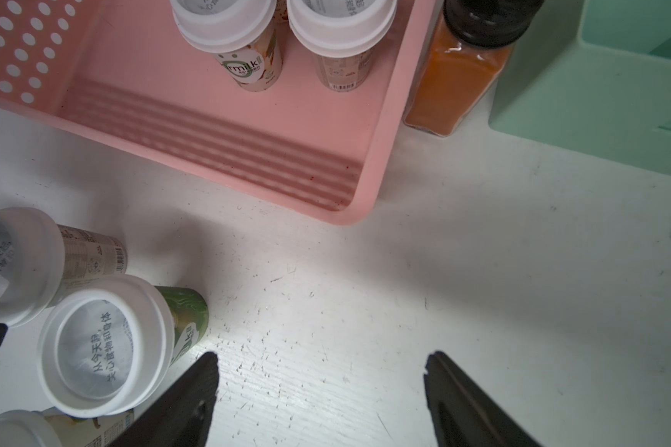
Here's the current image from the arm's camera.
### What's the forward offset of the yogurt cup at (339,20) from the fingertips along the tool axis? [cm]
12.6 centimetres.

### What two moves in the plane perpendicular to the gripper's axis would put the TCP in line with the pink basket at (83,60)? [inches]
9.4 inches left, 4.1 inches up.

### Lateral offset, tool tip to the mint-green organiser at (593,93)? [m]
0.162 metres right.

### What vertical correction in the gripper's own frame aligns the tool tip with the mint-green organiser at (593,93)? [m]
0.081 metres up.

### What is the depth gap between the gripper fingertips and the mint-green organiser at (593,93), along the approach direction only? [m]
0.108 metres.

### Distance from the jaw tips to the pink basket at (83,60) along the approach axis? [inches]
9.1 inches.

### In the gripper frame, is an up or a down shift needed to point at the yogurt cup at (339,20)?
Up.

